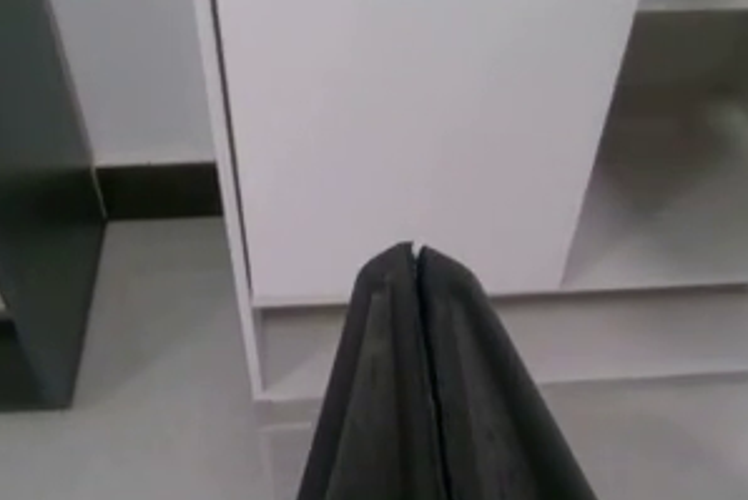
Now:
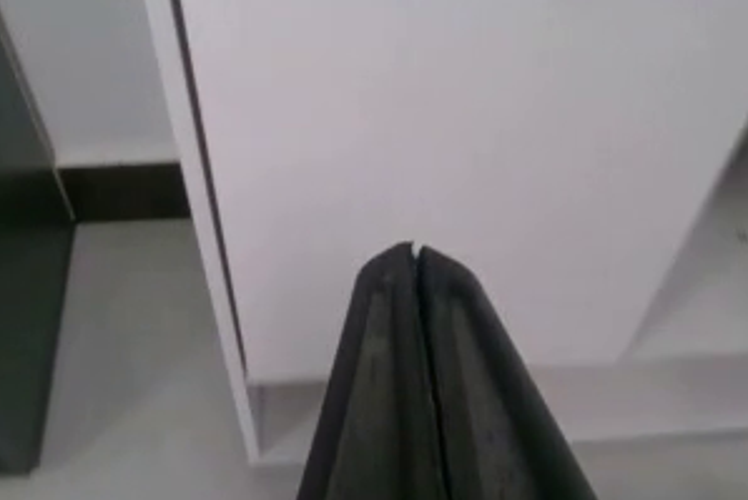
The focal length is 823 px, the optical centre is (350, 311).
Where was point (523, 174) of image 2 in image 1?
[463, 103]
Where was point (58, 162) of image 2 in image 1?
[96, 161]
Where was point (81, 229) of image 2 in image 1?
[111, 227]
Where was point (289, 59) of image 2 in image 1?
[286, 2]
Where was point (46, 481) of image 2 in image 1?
[80, 418]
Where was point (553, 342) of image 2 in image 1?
[504, 269]
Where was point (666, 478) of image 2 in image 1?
[616, 415]
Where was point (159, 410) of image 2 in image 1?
[178, 364]
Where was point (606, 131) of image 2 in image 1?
[521, 65]
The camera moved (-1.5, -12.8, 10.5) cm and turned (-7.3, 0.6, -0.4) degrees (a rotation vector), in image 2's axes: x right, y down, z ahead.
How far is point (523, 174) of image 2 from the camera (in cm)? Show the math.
Same point in image 1: (463, 103)
Lens distortion: small
Corrected for the turn = (463, 103) rotated by (7.3, -0.6, 0.4) degrees = (461, -12)
Shift in y = -12 - 174 = -186 px
Pixels from centre = -12 - 311 = -323 px
Depth = (focal length × move down - pixels from centre × move ahead) / shift = (823 × (-12.8) - (-323) × 10.5) / (-186) = (-10534.4 - (-3391.5)) / (-186) = -7142.9 / (-186) = 38.4 cm
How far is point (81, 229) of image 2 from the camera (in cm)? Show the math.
Same point in image 1: (111, 227)
Lens distortion: small
Corrected for the turn = (111, 227) rotated by (7.3, -0.6, 0.4) degrees = (97, 117)
Shift in y = 117 - 229 = -112 px
Pixels from centre = 117 - 311 = -194 px
Depth = (focal length × move down - pixels from centre × move ahead) / shift = (823 × (-12.8) - (-194) × 10.5) / (-112) = (-10534.4 - (-2037)) / (-112) = -8497.4 / (-112) = 75.9 cm
